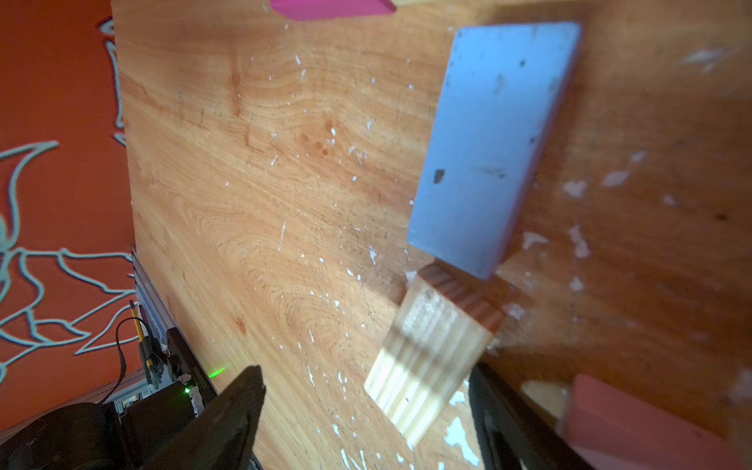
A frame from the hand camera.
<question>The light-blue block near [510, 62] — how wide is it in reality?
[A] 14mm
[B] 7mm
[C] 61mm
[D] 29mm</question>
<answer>[D]</answer>
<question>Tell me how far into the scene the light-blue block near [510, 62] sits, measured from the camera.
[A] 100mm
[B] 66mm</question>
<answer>[B]</answer>
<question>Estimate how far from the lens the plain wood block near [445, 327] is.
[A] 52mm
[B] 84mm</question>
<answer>[B]</answer>
